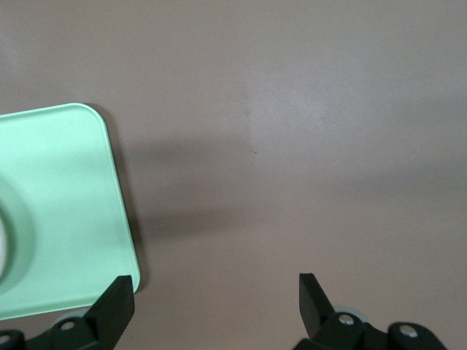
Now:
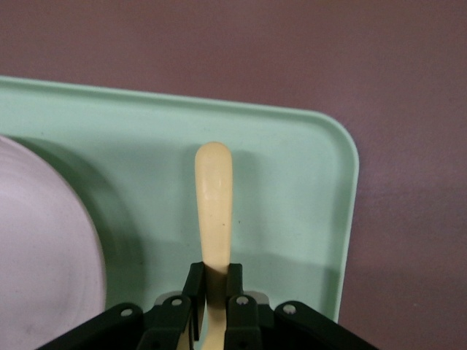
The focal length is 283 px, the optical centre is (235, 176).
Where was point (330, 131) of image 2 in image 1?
[87, 109]
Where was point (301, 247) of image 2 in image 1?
[97, 171]
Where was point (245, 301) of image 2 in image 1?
on the gripper
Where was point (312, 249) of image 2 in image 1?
[102, 170]
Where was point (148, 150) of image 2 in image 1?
[4, 146]
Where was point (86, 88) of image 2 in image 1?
out of view
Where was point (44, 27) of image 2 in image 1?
out of view
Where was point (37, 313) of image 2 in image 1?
out of view
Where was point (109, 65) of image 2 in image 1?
out of view
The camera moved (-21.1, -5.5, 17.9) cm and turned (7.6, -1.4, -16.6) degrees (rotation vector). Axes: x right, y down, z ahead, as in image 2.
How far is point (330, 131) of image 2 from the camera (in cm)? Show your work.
In image 1: (87, 109)
Lens distortion: small
Corrected for the turn = (87, 109) rotated by (-7.6, 1.4, 16.6) degrees = (119, 111)
Disparity in x = 119 - 330 = -211 px
Pixels from centre = 119 - 235 = -116 px
Depth = (focal length * move right - pixels from centre * move ahead) / disparity = (283 * (-21.1) - (-116) * 17.9) / (-211) = (-5971.3 - (-2076.4)) / (-211) = -3894.9 / (-211) = 18.5 cm
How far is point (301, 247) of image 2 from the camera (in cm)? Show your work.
In image 1: (97, 171)
Lens distortion: small
Corrected for the turn = (97, 171) rotated by (-7.6, 1.4, 16.6) degrees = (107, 170)
Disparity in x = 107 - 301 = -194 px
Pixels from centre = 107 - 235 = -128 px
Depth = (focal length * move right - pixels from centre * move ahead) / disparity = (283 * (-21.1) - (-128) * 17.9) / (-194) = (-5971.3 - (-2291.2)) / (-194) = -3680.1 / (-194) = 19.0 cm
